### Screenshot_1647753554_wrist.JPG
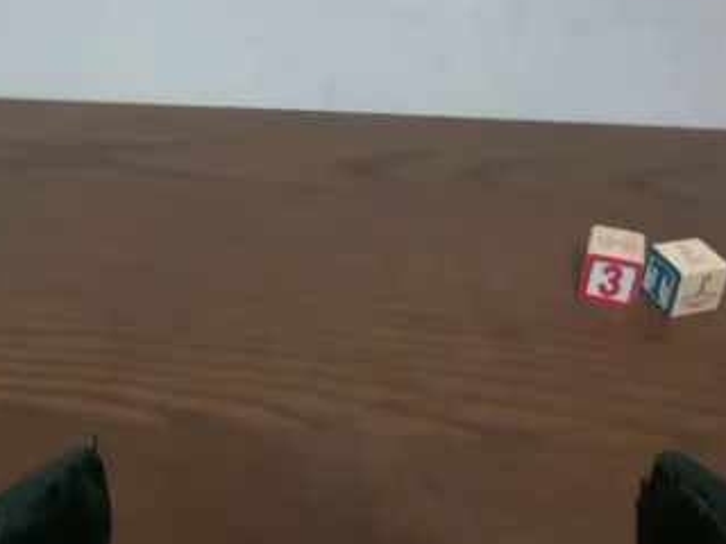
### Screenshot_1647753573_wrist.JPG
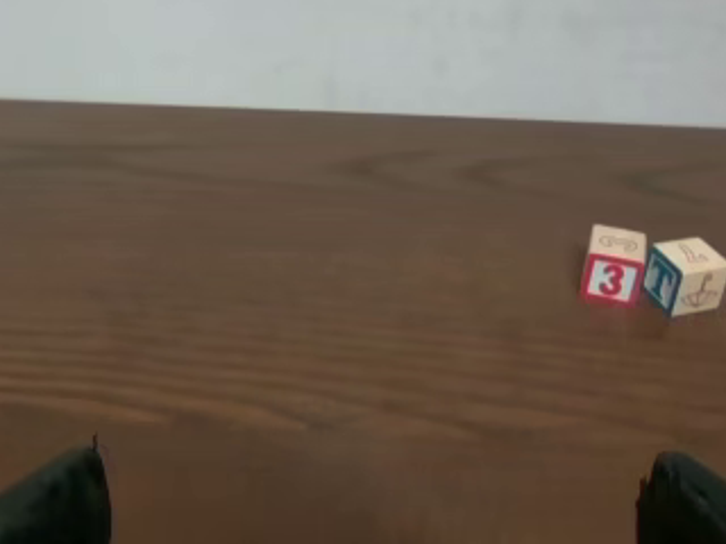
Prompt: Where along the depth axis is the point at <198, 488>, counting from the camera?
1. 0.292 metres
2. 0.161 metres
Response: 1.

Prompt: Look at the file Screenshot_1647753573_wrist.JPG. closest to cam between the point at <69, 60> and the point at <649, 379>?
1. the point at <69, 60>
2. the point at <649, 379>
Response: 2.

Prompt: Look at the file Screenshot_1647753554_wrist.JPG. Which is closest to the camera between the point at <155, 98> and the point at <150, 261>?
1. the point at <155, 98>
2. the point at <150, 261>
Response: 2.

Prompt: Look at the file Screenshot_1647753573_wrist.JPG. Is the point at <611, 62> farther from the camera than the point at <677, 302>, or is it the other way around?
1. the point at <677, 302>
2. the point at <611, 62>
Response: 2.

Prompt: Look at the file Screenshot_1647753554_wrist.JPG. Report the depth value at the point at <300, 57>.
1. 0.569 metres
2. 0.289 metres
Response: 1.

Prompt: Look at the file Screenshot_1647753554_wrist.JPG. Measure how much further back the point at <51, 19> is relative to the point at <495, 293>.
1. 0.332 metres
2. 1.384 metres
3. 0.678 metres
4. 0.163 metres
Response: 4.

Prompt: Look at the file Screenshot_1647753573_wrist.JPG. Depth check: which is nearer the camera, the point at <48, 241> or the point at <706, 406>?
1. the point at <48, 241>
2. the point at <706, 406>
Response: 2.

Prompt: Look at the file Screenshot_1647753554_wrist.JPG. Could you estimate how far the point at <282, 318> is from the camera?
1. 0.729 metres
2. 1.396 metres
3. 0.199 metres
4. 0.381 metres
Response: 4.

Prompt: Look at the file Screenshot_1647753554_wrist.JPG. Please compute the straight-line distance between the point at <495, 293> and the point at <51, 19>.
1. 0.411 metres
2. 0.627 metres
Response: 1.

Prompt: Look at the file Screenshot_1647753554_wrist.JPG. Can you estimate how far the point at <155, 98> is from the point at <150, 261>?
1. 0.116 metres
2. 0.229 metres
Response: 2.

